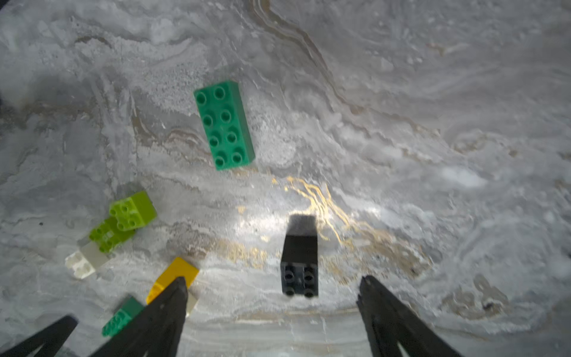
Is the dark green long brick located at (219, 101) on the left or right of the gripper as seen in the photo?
left
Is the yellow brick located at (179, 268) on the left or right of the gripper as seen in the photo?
left
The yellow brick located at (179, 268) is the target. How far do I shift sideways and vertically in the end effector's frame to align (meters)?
0.113 m left, then 0.104 m down
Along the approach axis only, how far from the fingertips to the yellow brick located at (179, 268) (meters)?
approximately 0.096 m
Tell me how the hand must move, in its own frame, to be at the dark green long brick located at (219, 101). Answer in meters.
0.047 m left, then 0.066 m up, then 0.102 m forward
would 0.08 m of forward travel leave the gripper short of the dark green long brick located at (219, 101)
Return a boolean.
true
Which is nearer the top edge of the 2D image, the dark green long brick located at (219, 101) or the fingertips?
the dark green long brick located at (219, 101)
